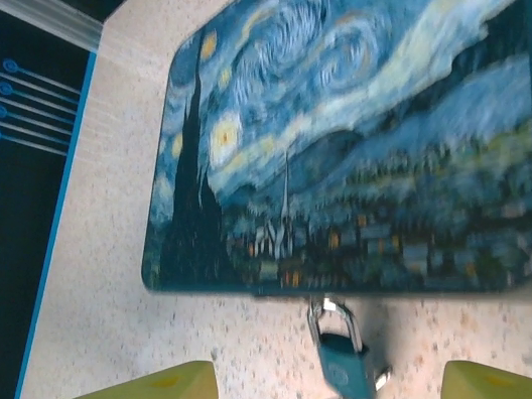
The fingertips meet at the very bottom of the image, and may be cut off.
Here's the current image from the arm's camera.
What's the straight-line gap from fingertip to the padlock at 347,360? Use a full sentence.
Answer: The straight-line distance between the gripper tips and the padlock at 347,360 is 6.5 cm.
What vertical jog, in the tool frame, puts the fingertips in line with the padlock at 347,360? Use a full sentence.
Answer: The TCP, moving up or down in the tool frame to center on the padlock at 347,360, needs to go 4.2 cm down.
